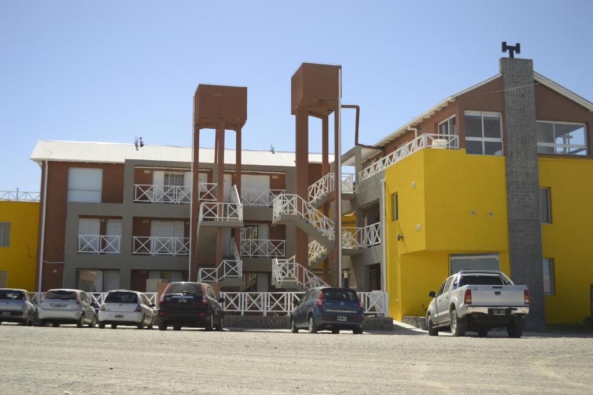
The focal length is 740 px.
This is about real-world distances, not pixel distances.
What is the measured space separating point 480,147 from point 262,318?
1033 centimetres

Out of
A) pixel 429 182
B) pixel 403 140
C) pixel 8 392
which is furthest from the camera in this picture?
pixel 403 140

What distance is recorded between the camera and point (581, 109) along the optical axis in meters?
29.5

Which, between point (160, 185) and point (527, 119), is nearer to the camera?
point (527, 119)

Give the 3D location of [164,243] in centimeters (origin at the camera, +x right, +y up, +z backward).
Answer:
(-688, -239, -3872)

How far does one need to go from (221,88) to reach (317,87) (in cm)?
592

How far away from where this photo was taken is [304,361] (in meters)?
12.1

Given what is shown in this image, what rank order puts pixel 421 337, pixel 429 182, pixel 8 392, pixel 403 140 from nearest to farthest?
pixel 8 392
pixel 421 337
pixel 429 182
pixel 403 140

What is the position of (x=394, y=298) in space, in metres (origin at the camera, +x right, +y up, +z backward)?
(3.75, -3.87, -28.50)

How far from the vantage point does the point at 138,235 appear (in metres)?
38.9

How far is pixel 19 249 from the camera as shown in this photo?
131 feet

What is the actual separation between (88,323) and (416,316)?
38.3 ft

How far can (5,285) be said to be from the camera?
3978 cm

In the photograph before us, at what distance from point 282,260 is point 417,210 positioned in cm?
647

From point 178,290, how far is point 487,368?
41.1 ft

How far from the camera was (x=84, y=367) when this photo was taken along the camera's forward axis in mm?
10914

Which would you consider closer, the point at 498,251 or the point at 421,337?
the point at 421,337

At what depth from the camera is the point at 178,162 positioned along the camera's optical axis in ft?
128

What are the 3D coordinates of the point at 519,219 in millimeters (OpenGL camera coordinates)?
(8060, -794, -26781)

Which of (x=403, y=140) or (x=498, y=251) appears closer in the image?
(x=498, y=251)

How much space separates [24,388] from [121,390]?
1218mm

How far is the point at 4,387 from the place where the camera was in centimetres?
927

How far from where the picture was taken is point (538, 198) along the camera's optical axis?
89.6ft
